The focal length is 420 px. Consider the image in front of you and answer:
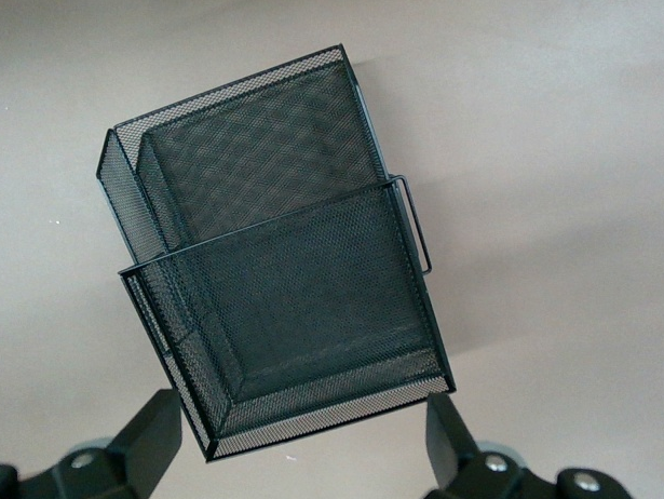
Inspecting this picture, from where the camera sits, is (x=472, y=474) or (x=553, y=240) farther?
(x=553, y=240)

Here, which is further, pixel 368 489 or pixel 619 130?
pixel 368 489

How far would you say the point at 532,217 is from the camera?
19.14 inches

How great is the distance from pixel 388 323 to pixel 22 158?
478 millimetres

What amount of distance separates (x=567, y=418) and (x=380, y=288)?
0.302 m

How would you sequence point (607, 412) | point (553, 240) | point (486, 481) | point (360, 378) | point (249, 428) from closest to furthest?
point (486, 481), point (249, 428), point (360, 378), point (553, 240), point (607, 412)

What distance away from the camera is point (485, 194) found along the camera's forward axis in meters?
0.483

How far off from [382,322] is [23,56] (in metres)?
0.513

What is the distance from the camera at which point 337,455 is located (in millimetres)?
555

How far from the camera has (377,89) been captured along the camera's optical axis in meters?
0.465

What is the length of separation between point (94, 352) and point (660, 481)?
0.762 metres

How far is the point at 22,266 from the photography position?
0.519 metres

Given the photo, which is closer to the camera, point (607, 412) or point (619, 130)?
point (619, 130)

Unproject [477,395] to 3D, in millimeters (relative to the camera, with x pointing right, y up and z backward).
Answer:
(187, -188, -532)

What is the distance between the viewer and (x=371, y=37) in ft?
1.494

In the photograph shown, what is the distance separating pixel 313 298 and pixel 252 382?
0.130 metres

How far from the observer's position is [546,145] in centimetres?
47.0

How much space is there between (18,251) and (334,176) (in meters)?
0.401

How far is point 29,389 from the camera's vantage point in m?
0.553

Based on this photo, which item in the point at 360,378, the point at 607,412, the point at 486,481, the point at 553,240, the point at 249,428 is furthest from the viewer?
the point at 607,412

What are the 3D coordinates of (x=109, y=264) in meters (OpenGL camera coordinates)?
(-0.275, -0.018, -0.515)

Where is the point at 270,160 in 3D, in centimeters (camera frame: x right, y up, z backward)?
(-7.1, 10.3, -48.3)

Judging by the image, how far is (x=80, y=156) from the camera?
19.31 inches
